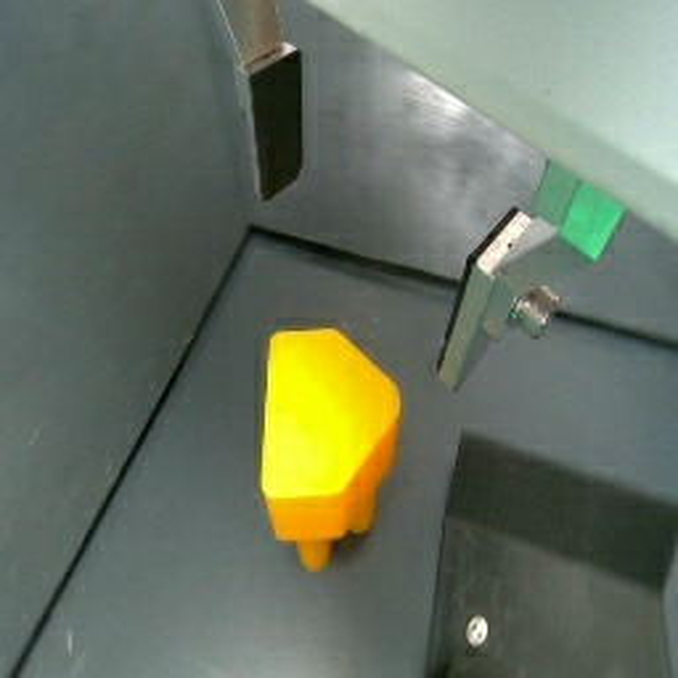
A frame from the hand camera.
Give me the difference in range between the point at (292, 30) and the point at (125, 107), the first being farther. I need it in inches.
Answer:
1.9 in
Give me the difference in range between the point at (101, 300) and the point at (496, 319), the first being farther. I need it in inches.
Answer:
6.7 in
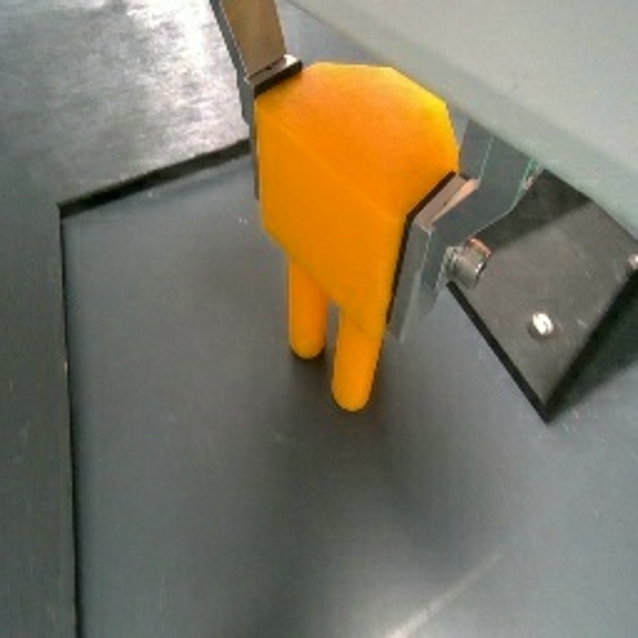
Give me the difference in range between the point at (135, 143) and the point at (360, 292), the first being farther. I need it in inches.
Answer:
5.3 in
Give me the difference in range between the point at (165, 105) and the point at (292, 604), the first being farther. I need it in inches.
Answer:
4.8 in
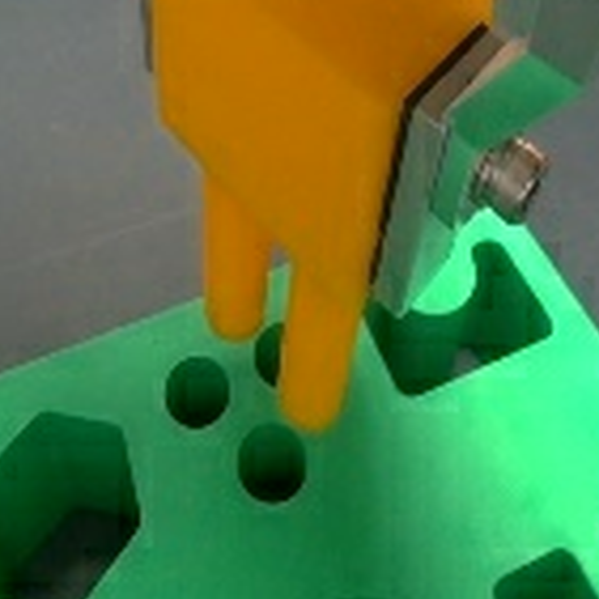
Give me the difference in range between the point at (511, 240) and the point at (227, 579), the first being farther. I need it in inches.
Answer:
2.8 in
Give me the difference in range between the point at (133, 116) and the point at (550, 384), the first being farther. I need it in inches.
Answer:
5.5 in
